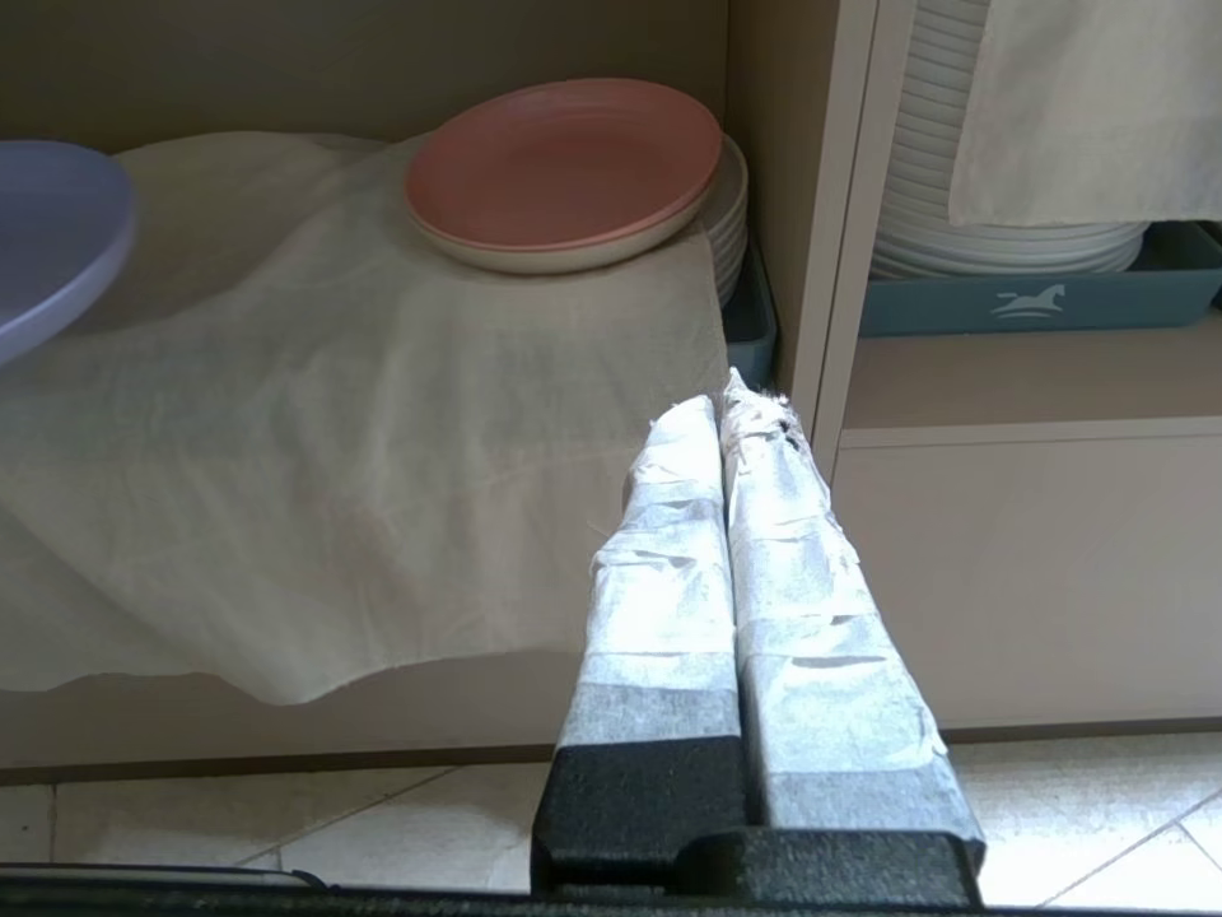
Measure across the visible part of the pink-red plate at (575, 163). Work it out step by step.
True size ≈ 19.1 cm
Edge pixels: (406, 186), (720, 145)
Size in pixels = √((720 − 406)² + (186 − 145)²) = 317 px
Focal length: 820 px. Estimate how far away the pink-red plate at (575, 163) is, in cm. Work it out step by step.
Depth = focal length × true size ÷ size in pixels = 820 × 19.1 ÷ 317 = 49.4 cm
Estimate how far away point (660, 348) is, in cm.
44.5
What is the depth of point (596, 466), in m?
0.465
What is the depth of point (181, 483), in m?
0.465
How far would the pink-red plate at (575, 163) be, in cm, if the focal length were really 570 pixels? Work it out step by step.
Depth = focal length × true size ÷ size in pixels = 570 × 19.1 ÷ 317 = 34.3 cm
